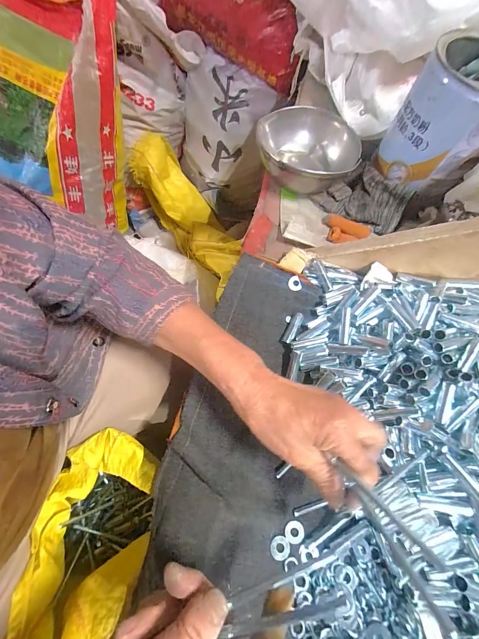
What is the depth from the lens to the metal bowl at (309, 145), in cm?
40.4
